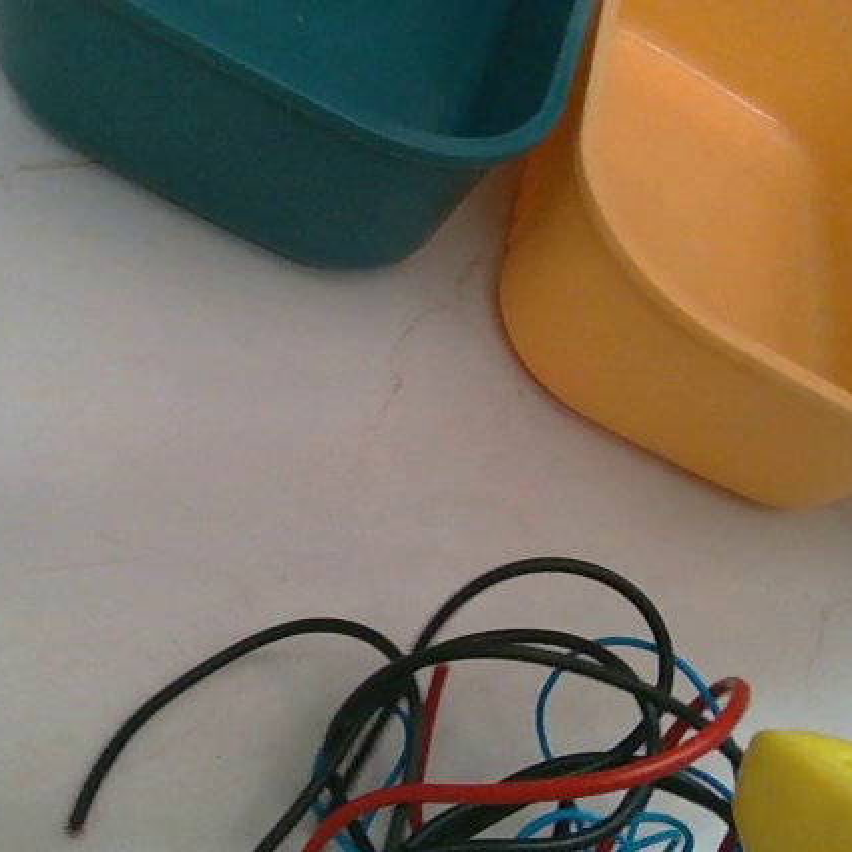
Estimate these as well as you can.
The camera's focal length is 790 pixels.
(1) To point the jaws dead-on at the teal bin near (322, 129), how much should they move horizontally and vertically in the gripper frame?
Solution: Go 0.4cm left and 6.6cm up.
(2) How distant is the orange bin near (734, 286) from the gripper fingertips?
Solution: approx 29.1cm
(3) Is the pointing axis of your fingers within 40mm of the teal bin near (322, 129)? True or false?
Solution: False
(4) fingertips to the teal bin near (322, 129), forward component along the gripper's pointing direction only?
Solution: The teal bin near (322, 129) is 13.1cm ahead.
